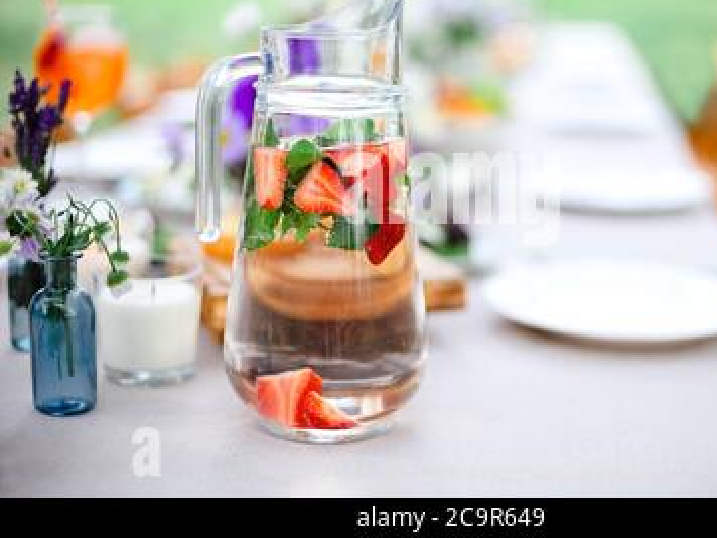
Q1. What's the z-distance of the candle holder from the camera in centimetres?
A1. 145 cm.

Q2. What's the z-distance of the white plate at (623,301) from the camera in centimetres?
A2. 169 cm.

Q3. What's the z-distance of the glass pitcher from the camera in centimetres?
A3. 132 cm.

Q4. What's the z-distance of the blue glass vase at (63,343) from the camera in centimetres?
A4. 138 cm.

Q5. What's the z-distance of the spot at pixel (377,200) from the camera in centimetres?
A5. 133 cm.

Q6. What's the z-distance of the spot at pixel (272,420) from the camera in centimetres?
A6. 135 cm.

